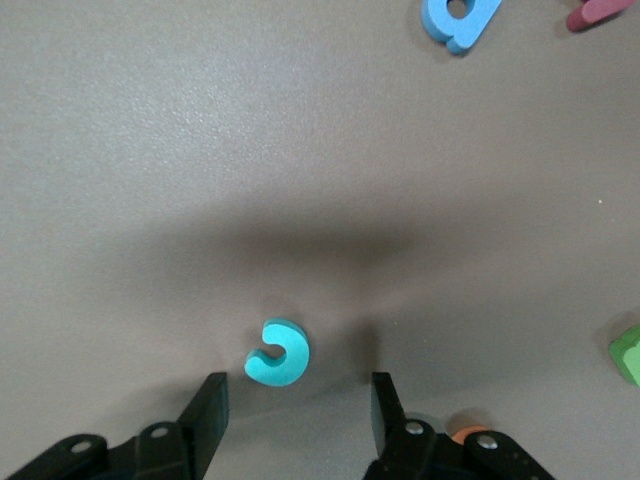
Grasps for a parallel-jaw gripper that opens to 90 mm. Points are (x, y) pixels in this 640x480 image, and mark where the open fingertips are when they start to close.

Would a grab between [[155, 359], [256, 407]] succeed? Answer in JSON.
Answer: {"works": false, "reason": "misses"}

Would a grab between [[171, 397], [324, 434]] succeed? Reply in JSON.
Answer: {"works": false, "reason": "misses"}

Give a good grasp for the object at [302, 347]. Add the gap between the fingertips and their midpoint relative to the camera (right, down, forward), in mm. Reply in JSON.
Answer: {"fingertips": [[252, 417], [310, 282]], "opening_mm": 59, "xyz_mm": [-16, 42, 151]}

